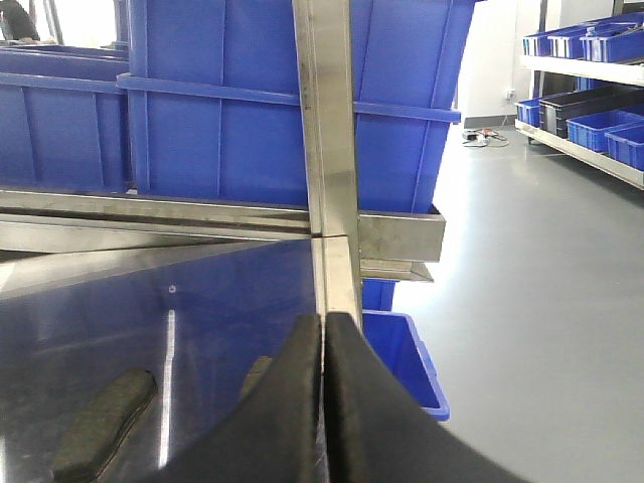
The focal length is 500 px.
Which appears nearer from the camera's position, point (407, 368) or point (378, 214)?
point (378, 214)

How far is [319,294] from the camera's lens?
0.520m

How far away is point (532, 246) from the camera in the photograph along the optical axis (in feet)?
8.879

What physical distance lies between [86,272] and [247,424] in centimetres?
60.1

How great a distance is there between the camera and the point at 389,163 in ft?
2.414

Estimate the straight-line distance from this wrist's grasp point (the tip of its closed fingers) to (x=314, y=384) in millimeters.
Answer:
32

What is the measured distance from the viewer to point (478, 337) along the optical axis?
1.942m

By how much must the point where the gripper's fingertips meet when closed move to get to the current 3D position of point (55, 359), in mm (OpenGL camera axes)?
(-232, -87, -315)

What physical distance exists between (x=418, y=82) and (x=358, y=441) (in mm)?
680

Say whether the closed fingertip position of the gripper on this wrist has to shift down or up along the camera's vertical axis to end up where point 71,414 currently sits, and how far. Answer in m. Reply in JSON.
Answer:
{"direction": "down", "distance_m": 0.109}

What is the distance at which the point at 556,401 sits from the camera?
1600 millimetres

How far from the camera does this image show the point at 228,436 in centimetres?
7.0

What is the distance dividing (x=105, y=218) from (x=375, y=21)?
1.491ft

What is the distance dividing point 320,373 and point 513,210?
3.340m

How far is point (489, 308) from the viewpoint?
7.005ft

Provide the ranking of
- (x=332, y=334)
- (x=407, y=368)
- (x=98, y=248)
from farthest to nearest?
(x=407, y=368), (x=98, y=248), (x=332, y=334)

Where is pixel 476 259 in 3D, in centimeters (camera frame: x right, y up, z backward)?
(78.5, -18.1, -258.9)

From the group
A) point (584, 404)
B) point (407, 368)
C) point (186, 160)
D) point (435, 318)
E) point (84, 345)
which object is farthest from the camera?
point (435, 318)

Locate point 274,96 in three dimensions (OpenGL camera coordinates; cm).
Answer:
(-6.7, 17.3, -67.6)

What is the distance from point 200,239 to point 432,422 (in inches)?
24.73

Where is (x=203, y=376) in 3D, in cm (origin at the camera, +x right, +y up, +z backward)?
(-9.6, -12.2, -40.0)

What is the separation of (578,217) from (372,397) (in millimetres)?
3343

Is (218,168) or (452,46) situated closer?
(452,46)

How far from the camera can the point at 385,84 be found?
69.6 cm

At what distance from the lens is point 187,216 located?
2.305 feet

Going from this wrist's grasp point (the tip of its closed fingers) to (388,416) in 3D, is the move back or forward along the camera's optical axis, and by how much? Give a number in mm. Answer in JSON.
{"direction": "back", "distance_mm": 45}

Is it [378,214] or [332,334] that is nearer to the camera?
[332,334]
